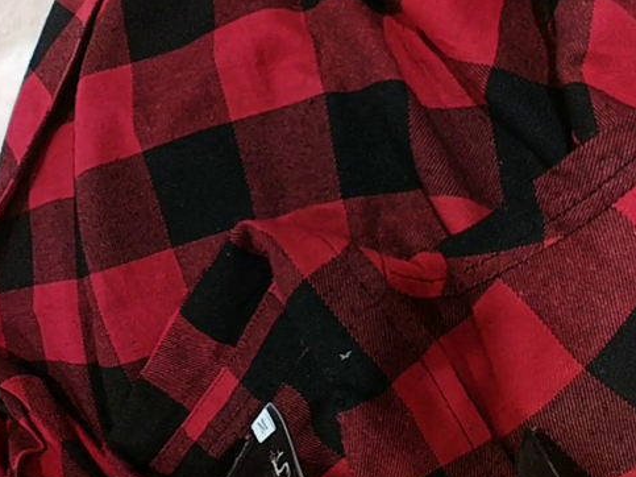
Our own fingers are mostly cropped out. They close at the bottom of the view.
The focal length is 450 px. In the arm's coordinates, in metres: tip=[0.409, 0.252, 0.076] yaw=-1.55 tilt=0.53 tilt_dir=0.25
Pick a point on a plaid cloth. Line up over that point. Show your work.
Plaid cloth: at (437, 185)
Spot straight below the gripper: (405, 413)
Gap right in the picture ~ 0.010 m
Gap up in the picture ~ 0.071 m
Picture right, in the arm's axes = (cos(yaw), sin(yaw)) = (cos(-1.55), sin(-1.55)) = (0.021, -1.000)
Picture up, in the arm's axes = (-sin(yaw), cos(yaw)) = (1.000, 0.021)
Move = gap right * picture right + gap up * picture up = 0.010 * (0.021, -1.000) + 0.071 * (1.000, 0.021) = (0.071, -0.009) m
Goal = tip + move = (0.409, 0.252) + (0.071, -0.009) = (0.480, 0.243) m
Distance to move = sqrt(0.071**2 + (-0.009)**2) = 0.072 m
Lined up already (within 0.02 m)? 0.072 >= 0.02, so no
